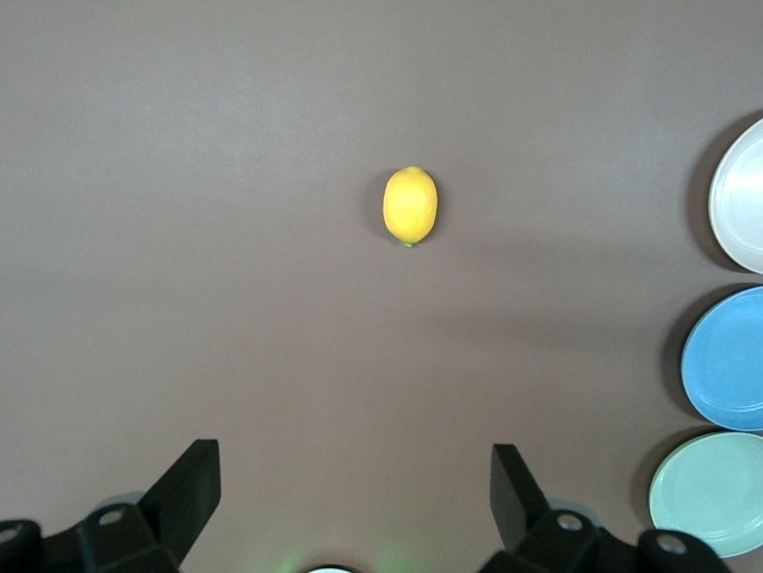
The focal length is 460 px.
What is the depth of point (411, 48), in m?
0.533
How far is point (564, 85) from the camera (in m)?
0.538
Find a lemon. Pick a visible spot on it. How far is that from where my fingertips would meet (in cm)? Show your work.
Where the fingertips would meet: pixel (356, 466), depth ~ 16.4 cm
Lemon: pixel (411, 191), depth ~ 51.3 cm
Forward = object depth - fingertip depth = 51.3 - 16.4 = 34.9 cm
Right of the fingertips ~ 4.0 cm
Down from the fingertips ~ -17.3 cm
Distance = sqrt(forward**2 + right**2 + down**2) = sqrt(34.9**2 + 4.0**2 + (-17.3)**2) = 39.2 cm
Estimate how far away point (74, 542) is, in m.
0.101
